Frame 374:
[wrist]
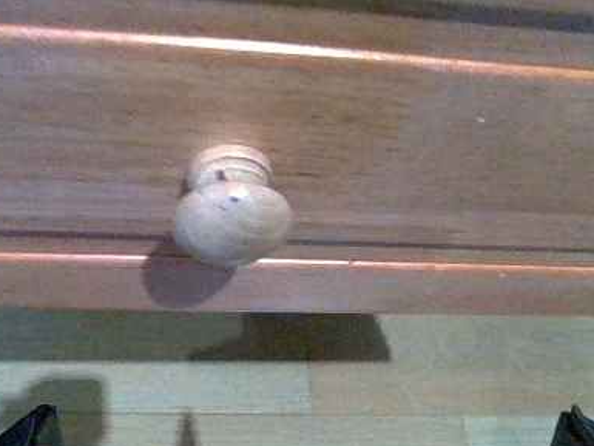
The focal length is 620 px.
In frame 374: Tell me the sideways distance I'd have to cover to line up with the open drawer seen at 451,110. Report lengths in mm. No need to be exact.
right: 33 mm
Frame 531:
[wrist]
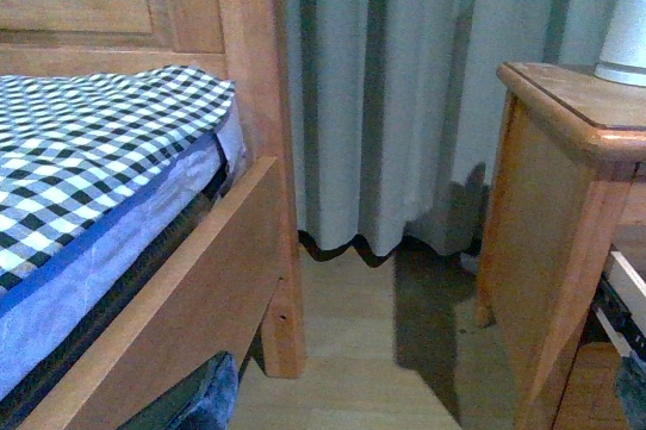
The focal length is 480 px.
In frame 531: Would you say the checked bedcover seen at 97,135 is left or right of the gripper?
left
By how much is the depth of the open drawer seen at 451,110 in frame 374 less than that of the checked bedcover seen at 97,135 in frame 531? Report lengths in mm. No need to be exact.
206 mm
